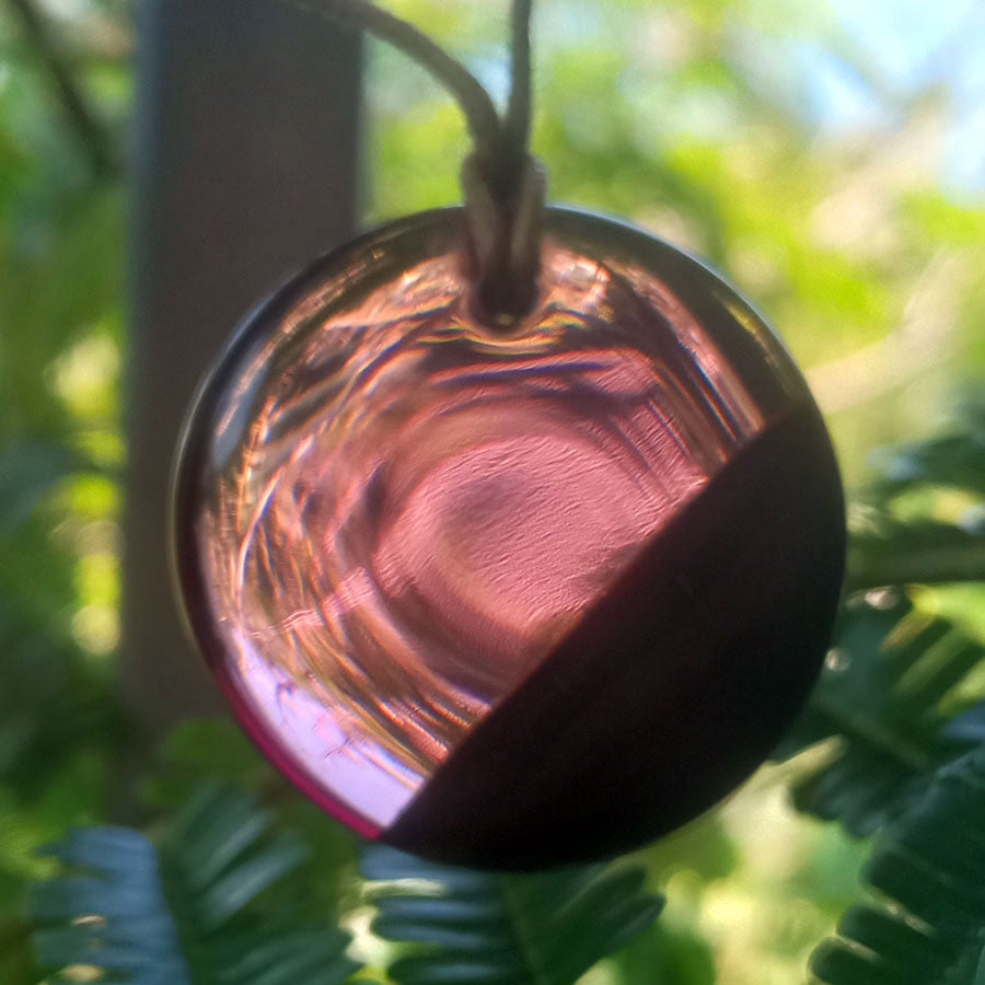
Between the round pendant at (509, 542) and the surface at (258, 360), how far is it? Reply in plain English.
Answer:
The distance is about 0.017 m.
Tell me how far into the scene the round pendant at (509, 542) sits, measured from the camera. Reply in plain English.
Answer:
I'd say 0.076 m.
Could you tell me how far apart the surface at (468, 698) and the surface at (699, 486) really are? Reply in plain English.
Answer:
Best guess: 0.016 m.
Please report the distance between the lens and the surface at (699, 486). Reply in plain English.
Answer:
I'd estimate 0.076 m.
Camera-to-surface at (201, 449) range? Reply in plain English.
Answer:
It's 0.082 m away.
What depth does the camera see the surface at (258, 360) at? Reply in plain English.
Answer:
Roughly 0.081 m.
